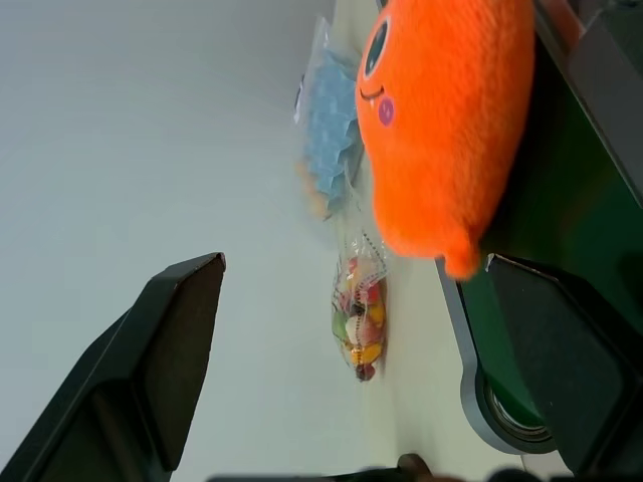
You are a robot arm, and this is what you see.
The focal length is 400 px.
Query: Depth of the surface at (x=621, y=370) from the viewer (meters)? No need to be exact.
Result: It's 0.06 m away.
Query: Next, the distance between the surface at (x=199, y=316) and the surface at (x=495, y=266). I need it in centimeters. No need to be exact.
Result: 7 cm
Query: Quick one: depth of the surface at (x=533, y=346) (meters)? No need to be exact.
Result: 0.08 m.
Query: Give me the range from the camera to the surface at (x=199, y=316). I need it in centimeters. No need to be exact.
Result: Somewhere near 8 cm.
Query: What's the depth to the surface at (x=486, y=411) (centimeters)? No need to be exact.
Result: That's 14 cm.
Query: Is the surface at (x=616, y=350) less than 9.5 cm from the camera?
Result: Yes.
